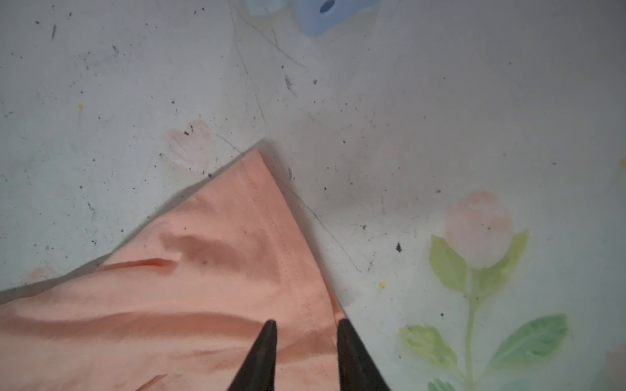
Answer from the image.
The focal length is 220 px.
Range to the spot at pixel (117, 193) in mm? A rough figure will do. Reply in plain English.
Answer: I'd estimate 163 millimetres.
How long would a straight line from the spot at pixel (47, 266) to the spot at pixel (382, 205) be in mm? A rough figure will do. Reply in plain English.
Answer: Roughly 266 millimetres.
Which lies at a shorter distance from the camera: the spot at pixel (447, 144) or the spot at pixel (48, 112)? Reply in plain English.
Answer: That would be the spot at pixel (447, 144).
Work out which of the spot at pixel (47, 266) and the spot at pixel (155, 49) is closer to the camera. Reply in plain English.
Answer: Looks like the spot at pixel (155, 49).
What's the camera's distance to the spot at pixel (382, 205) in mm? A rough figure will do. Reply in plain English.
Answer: Estimated at 144 millimetres.
